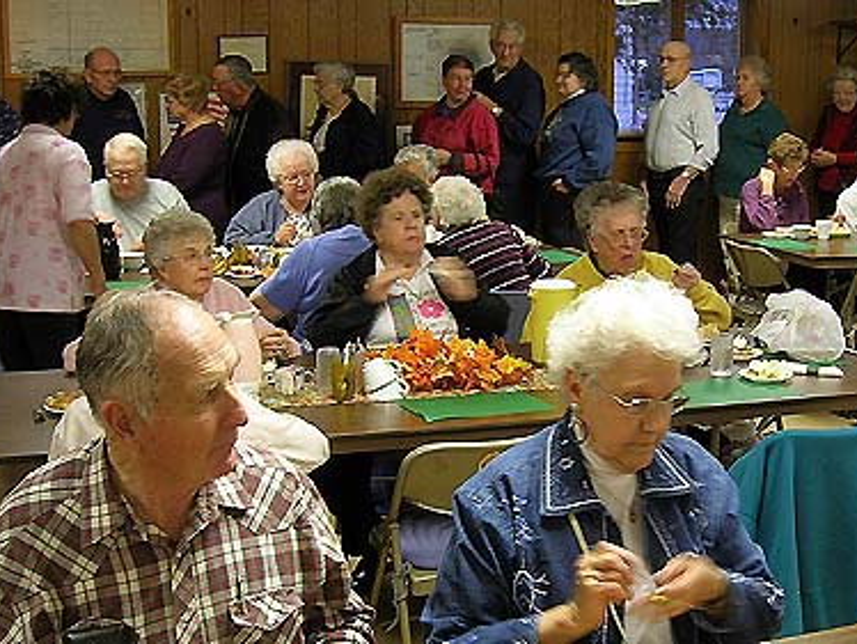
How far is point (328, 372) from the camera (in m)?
3.55
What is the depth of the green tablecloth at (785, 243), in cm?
679.5
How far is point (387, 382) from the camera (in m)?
3.60
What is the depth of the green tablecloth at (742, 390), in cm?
374.5
